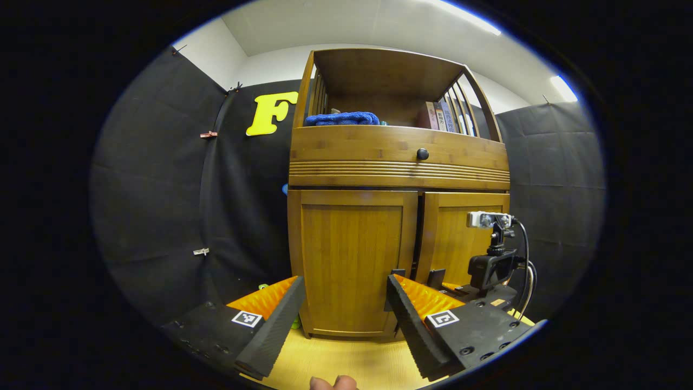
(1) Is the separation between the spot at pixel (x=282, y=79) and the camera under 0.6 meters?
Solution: no
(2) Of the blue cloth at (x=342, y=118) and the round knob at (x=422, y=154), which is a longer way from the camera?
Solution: blue cloth
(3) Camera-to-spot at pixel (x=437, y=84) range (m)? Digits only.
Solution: 0.556
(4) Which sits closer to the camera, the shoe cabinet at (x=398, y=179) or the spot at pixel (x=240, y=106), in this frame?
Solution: shoe cabinet at (x=398, y=179)
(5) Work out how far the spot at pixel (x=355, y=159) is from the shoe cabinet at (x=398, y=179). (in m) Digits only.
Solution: 0.101
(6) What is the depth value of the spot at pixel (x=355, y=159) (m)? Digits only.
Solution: 0.356
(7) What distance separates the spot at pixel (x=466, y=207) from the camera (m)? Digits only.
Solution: 0.336
